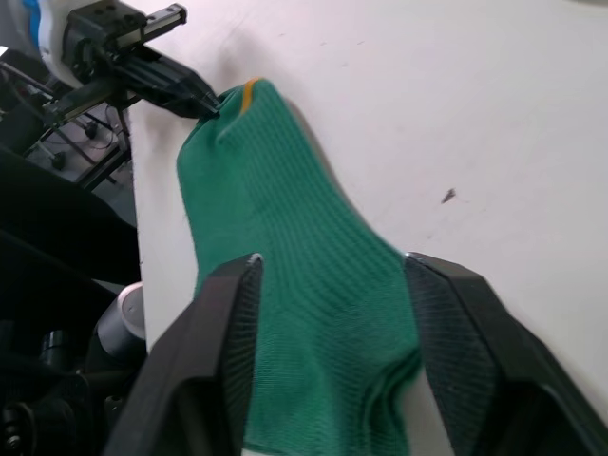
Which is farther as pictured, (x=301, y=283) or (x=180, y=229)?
(x=180, y=229)

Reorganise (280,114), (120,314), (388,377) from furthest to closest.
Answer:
(120,314)
(280,114)
(388,377)

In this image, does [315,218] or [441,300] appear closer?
[441,300]

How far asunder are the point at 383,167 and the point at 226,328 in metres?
0.130

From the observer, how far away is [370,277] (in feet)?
0.479

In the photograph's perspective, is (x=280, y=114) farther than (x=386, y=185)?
Yes

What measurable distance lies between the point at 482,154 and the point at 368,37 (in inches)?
4.49

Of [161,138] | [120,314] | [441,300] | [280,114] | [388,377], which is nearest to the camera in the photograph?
[441,300]

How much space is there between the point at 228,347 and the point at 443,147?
0.448 feet

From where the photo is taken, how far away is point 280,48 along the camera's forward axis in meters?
0.265

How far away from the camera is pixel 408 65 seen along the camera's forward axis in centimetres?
19.5

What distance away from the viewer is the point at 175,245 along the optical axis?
0.226 metres

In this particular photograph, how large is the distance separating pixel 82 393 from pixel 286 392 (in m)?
0.231

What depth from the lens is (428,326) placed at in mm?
84

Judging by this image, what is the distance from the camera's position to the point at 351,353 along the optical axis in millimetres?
134

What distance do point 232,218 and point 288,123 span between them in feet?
0.199

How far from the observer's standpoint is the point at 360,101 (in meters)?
0.201

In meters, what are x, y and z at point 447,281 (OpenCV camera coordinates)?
(0.030, 0.011, 0.075)

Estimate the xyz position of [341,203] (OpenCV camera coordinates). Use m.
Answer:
(0.018, -0.010, 0.170)

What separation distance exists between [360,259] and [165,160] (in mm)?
185

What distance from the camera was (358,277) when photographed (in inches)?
5.84

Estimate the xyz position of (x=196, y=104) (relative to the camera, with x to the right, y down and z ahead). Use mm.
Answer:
(-68, -78, 236)

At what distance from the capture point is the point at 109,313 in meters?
0.381
